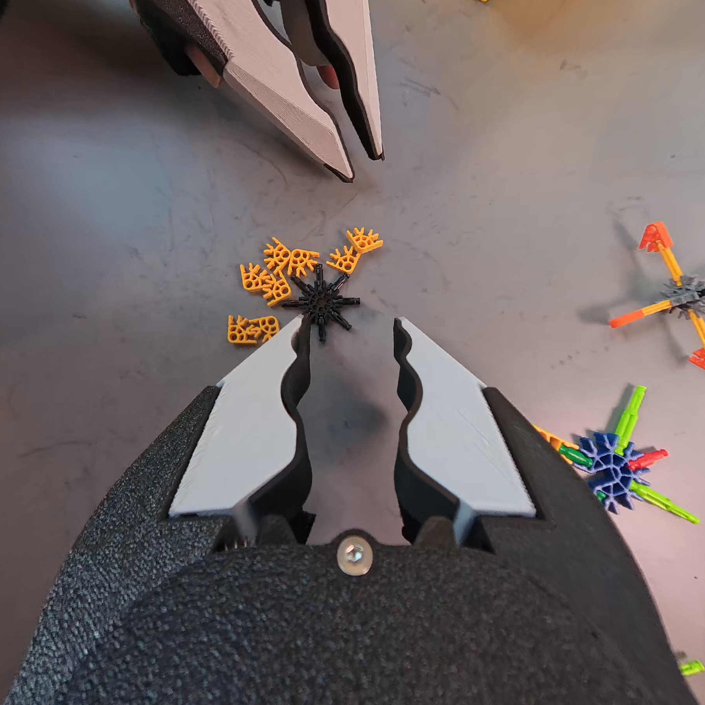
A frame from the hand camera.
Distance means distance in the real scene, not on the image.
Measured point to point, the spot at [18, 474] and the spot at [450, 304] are 235 mm apart.
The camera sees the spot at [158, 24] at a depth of 123 mm.
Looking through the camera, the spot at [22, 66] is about 180 mm away.
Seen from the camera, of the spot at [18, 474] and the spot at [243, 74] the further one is the spot at [18, 474].
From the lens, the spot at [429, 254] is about 170 mm away.
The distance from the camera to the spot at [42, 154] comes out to 174 mm.
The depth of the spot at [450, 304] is 167 mm.
